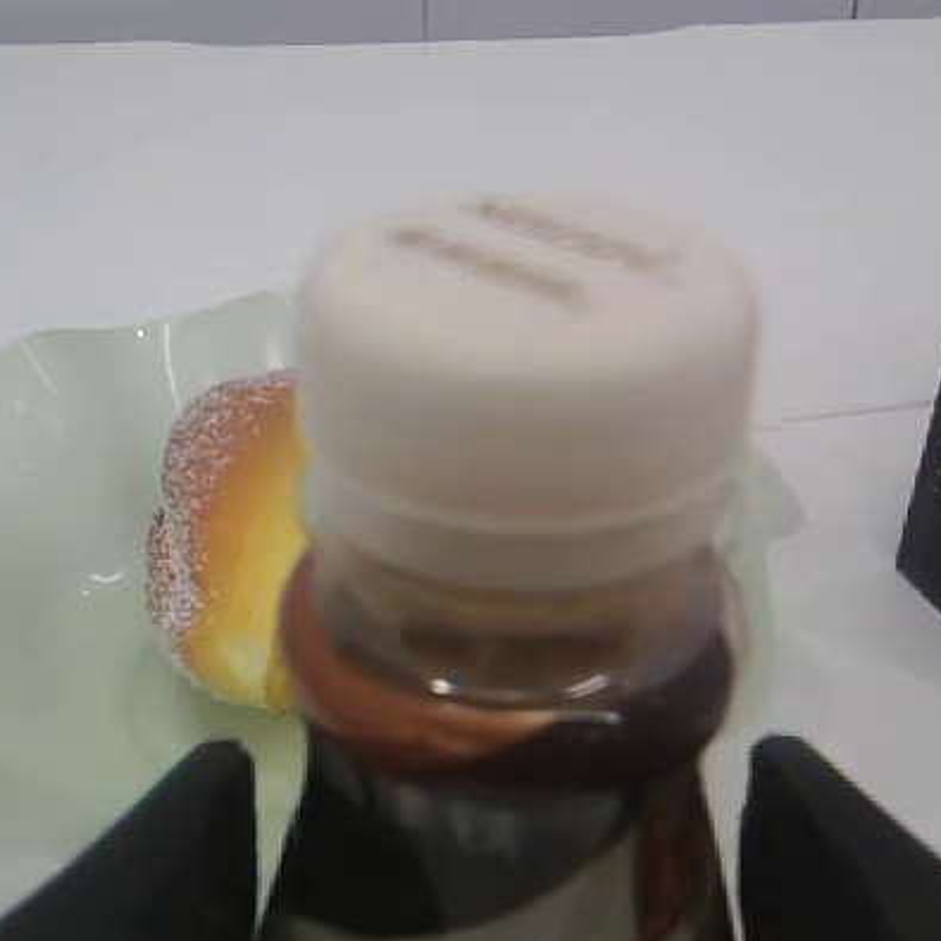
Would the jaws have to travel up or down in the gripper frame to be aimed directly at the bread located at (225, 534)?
down
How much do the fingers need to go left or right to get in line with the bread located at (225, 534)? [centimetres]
5.9 centimetres to the left
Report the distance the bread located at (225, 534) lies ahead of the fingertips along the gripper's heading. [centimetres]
13.8 centimetres
